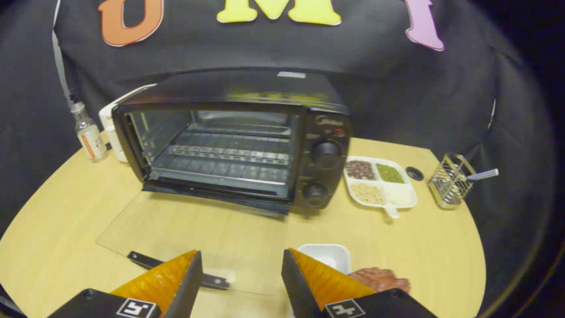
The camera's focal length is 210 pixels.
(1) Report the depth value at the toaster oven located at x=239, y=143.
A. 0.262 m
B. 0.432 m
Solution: B. 0.432 m
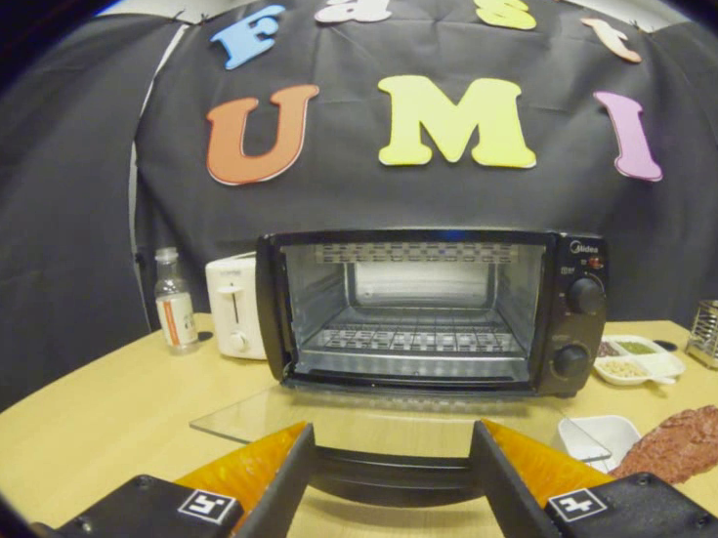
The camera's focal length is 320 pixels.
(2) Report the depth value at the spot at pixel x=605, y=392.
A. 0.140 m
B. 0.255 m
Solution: B. 0.255 m
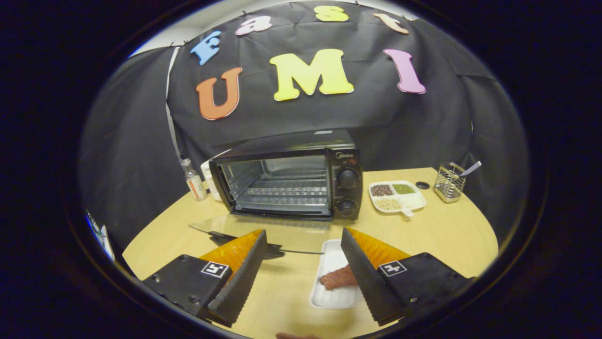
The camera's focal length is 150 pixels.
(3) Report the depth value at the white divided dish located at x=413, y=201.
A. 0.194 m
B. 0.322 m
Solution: B. 0.322 m
